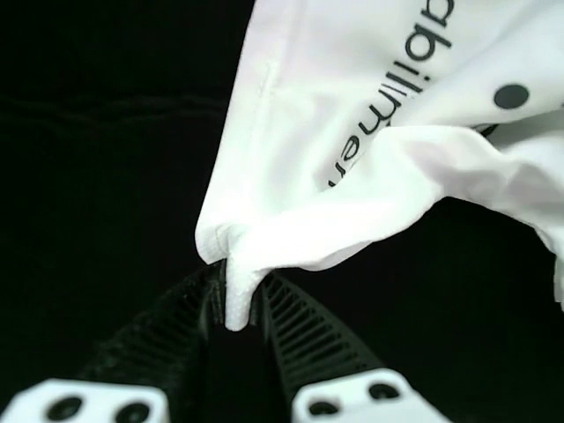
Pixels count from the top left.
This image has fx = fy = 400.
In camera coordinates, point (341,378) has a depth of 0.081 m.
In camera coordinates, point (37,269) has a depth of 0.204 m.
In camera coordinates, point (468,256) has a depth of 0.183 m.
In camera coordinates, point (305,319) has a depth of 0.102 m.
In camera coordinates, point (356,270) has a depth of 0.189 m.
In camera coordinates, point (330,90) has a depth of 0.167 m.
